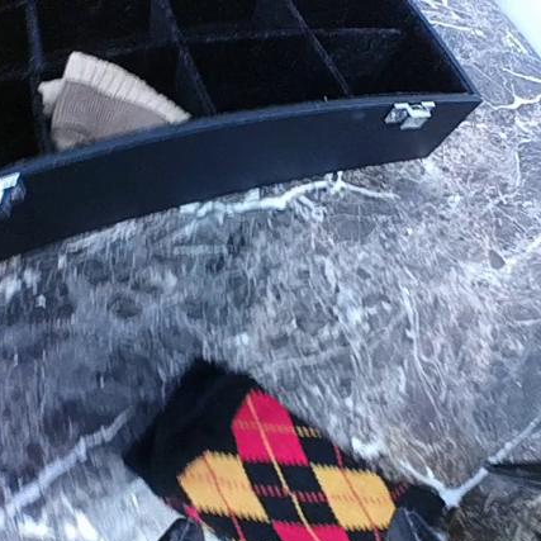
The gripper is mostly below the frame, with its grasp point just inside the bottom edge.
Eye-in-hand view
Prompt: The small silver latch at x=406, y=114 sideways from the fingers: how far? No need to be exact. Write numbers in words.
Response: Right by seven centimetres.

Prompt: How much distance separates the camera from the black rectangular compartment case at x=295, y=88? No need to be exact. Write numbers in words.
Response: Twenty-seven centimetres.

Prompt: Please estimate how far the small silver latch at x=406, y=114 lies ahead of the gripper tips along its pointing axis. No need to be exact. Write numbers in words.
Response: Nineteen centimetres.

